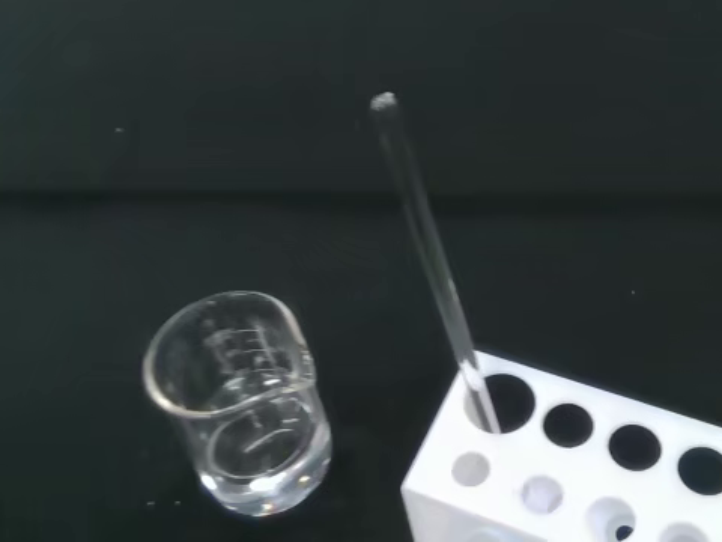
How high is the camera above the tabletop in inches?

The camera is at 17.1 inches.

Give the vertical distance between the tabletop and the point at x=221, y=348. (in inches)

Its height is 2.5 inches.

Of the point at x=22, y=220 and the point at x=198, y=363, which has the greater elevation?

It's the point at x=198, y=363.

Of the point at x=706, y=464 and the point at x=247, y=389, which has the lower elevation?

It's the point at x=247, y=389.

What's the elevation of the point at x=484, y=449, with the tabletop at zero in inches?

It's 3.5 inches up.

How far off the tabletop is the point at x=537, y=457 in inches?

Its height is 3.5 inches.

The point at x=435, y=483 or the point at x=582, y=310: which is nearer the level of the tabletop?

It's the point at x=582, y=310.

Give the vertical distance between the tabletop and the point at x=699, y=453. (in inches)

Its height is 3.2 inches.

